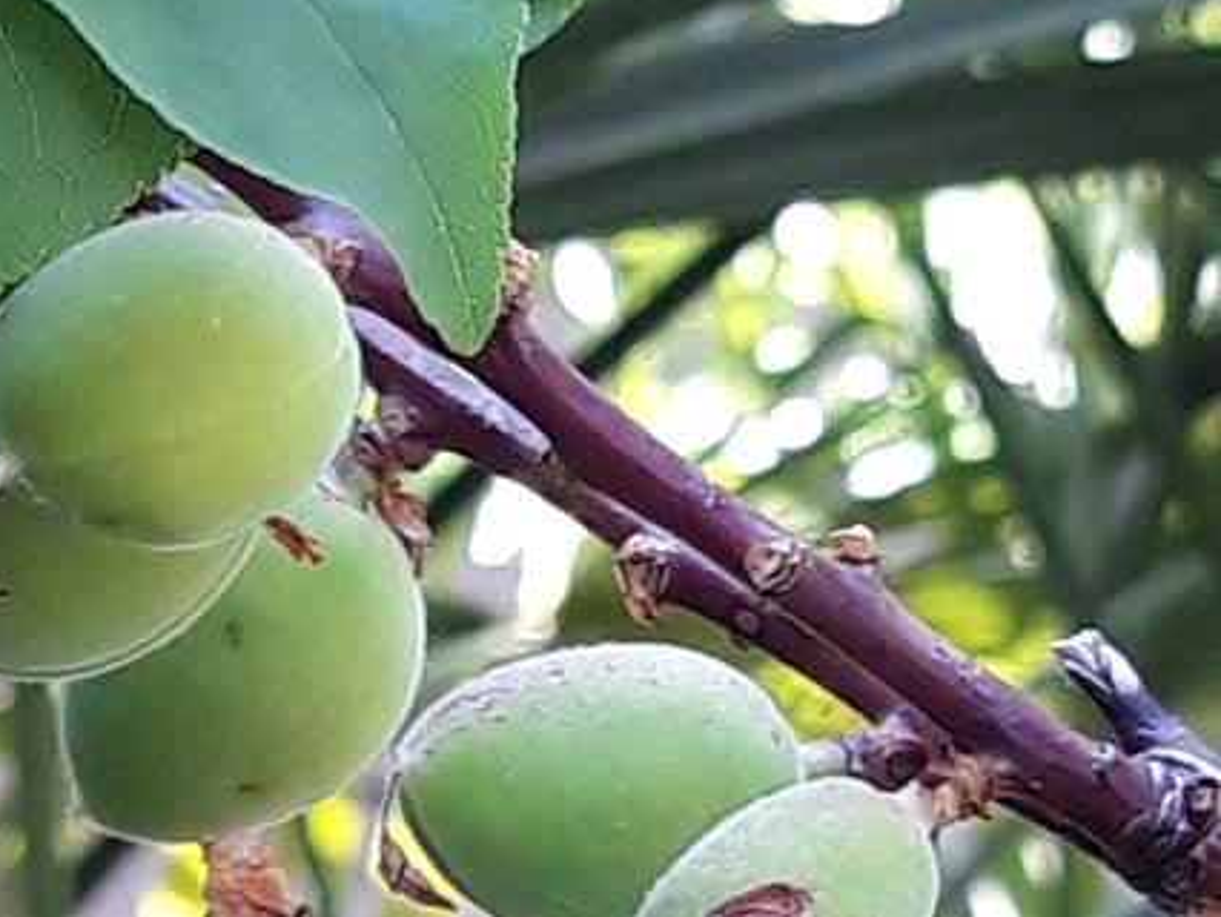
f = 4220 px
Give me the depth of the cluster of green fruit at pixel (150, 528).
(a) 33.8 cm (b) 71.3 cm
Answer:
a
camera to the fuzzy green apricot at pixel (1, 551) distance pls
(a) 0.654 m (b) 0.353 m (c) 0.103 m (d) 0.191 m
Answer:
b
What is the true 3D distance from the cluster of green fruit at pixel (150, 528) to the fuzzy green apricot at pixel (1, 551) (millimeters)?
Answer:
20 mm
